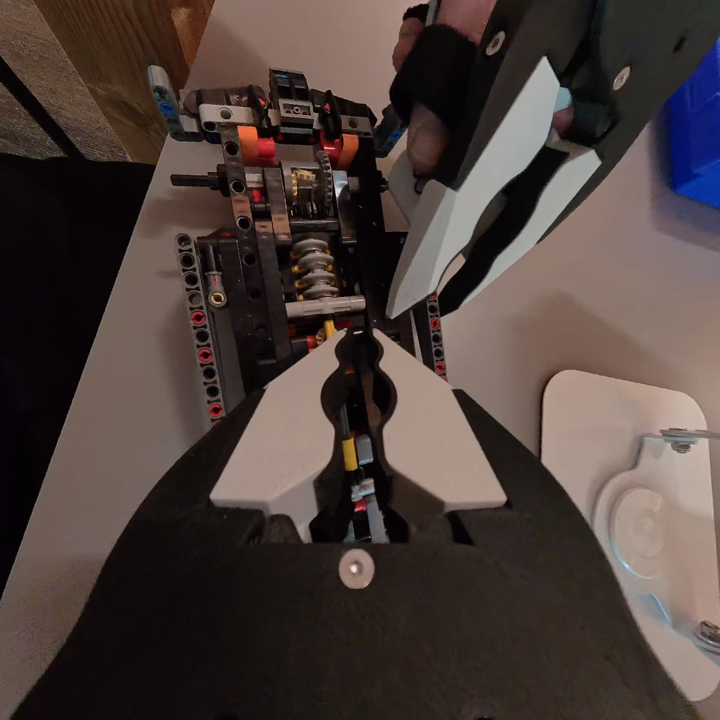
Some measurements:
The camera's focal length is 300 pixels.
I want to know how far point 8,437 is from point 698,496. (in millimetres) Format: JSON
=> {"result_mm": 497}
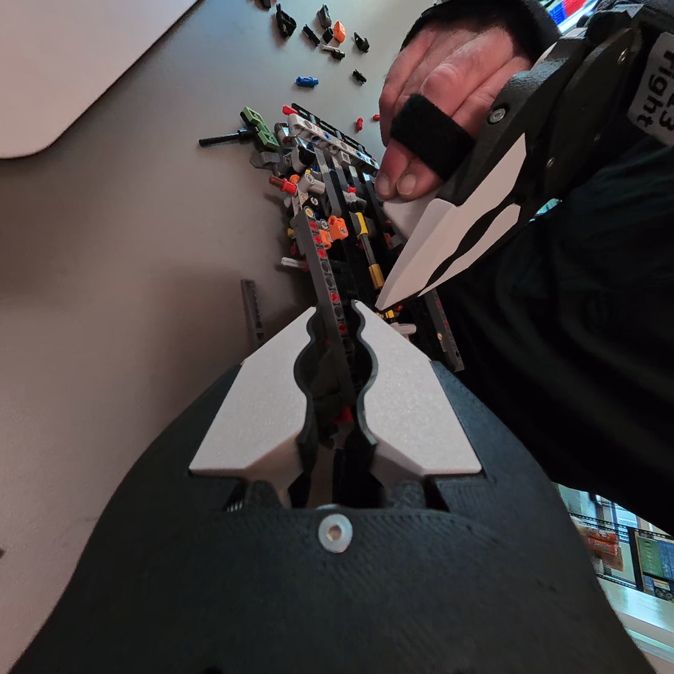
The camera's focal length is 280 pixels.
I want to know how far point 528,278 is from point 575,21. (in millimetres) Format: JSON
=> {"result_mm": 4032}
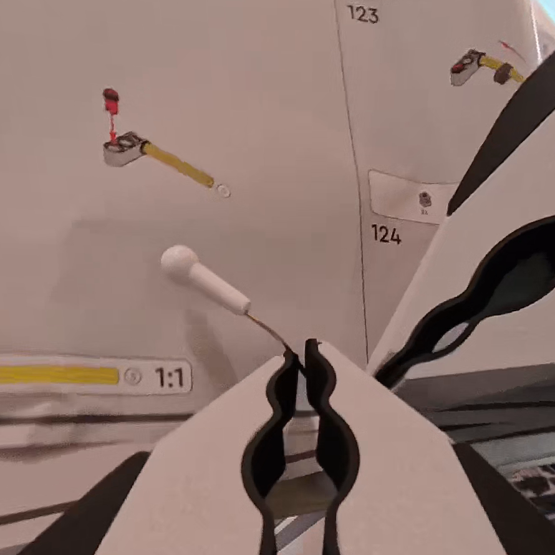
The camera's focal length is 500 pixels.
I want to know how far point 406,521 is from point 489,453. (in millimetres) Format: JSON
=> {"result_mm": 124}
